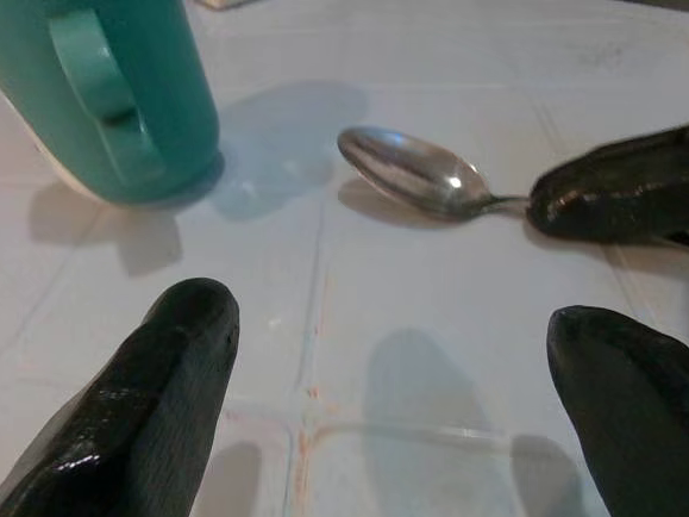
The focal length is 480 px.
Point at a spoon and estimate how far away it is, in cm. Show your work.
Location: (421, 175)
Edges: (338, 141), (504, 209)
Size in pixels = sqrt((504 - 338)**2 + (209 - 141)**2) = 179 px
Real size ~ 7.6 cm
Depth = focal length * real size / size in pixels = 480 * 7.6 / 179 = 20.4 cm
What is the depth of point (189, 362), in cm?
7.1
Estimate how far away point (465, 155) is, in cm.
21.9
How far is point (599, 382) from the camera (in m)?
0.082
